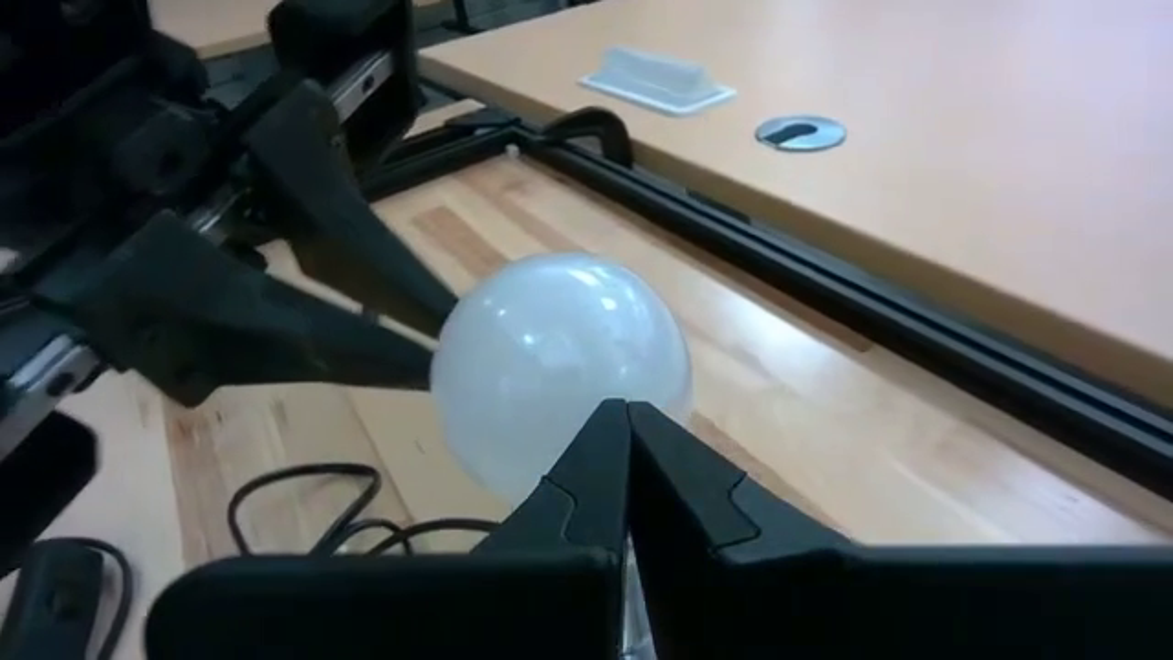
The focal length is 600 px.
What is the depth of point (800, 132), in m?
0.511
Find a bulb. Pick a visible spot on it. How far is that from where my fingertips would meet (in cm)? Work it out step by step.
Where the fingertips would meet: pixel (642, 429), depth ≈ 10.9 cm
Bulb: pixel (559, 336), depth ≈ 12.5 cm
Forward = object depth − fingertip depth = 12.5 − 10.9 = 1.6 cm
Right of the fingertips ≈ -1.6 cm
Down from the fingertips ≈ -1.7 cm
Straight-line distance = √(forward² + right² + down²) = √(1.6² + (-1.6)² + (-1.7)²) = 2.8 cm
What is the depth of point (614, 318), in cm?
12.9
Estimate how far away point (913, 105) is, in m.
0.535
